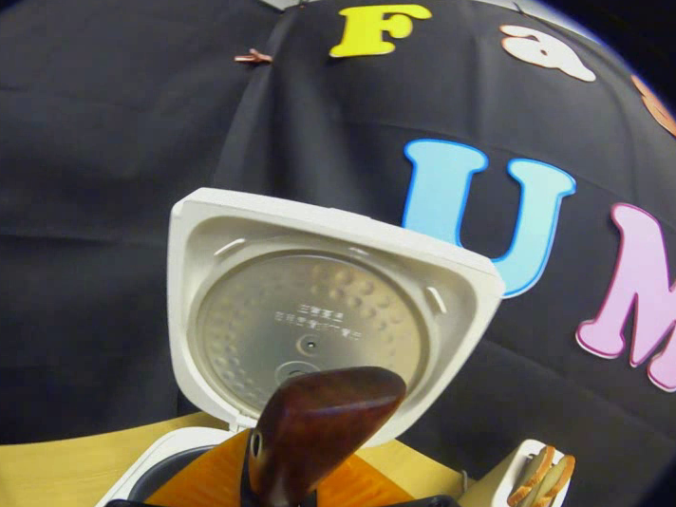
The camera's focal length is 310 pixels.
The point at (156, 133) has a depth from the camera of 68.4 cm.
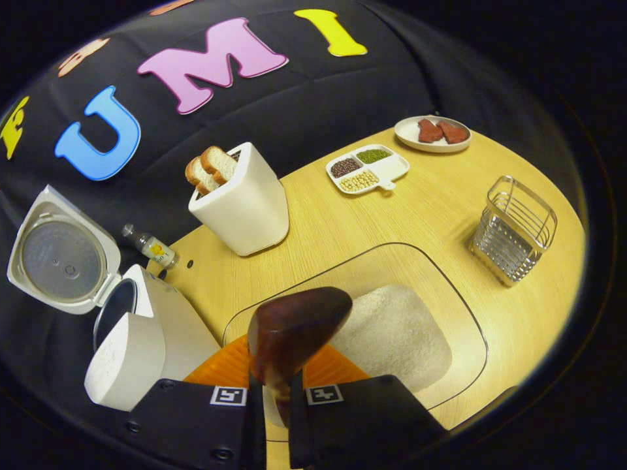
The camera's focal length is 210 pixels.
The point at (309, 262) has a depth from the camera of 32.7 cm.
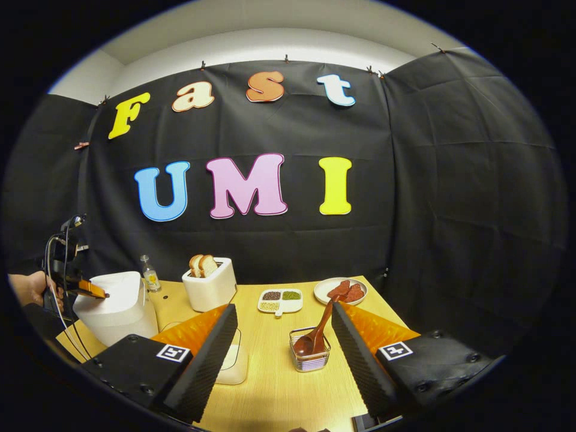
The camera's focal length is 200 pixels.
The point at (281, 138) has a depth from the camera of 82.2 cm.
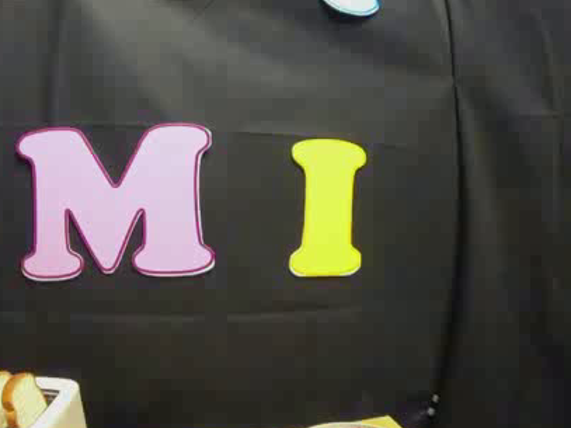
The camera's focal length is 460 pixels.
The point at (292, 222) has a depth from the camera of 86.3 cm.
